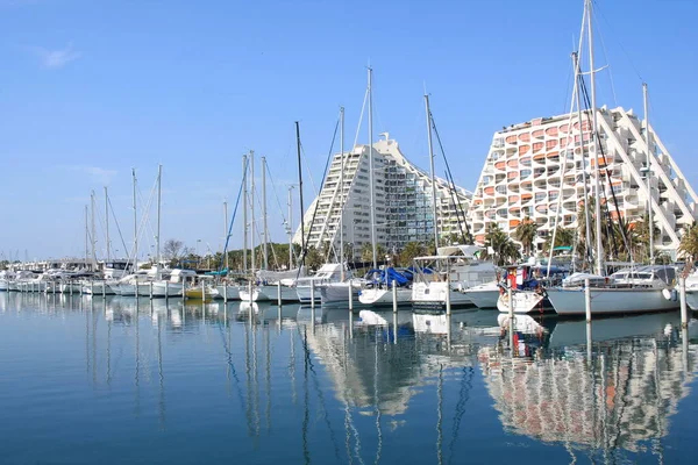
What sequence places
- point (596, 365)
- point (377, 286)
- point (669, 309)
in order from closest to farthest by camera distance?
point (596, 365) → point (669, 309) → point (377, 286)

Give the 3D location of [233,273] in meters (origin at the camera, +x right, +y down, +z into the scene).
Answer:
(-11.58, 4.13, 66.56)

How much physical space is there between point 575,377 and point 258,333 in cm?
1790

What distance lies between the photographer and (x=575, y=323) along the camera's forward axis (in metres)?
33.6

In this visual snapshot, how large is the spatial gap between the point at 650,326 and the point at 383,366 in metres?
16.9

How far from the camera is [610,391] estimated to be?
1659 cm

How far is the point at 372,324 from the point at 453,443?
78.1ft

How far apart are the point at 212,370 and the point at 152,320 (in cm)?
2299

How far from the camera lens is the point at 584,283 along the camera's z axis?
119ft

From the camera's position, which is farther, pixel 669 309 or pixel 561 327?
pixel 669 309

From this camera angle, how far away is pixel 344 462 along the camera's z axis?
38.1 feet

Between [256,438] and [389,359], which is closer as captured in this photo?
[256,438]

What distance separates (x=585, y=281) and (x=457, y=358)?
44.6 feet

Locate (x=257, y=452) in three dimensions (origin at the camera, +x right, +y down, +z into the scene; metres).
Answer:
(-1.67, 4.04, 12.20)

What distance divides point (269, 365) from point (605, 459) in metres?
13.0

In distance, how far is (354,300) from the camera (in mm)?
49875

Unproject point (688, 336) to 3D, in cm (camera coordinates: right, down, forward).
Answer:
(1390, 427, 2728)

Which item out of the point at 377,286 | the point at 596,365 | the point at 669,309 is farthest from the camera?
the point at 377,286

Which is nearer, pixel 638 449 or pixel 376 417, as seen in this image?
pixel 638 449

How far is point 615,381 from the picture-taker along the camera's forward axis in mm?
17844

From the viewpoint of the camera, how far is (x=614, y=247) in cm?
5012

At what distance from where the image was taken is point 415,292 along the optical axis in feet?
145

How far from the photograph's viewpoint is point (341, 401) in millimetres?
16281
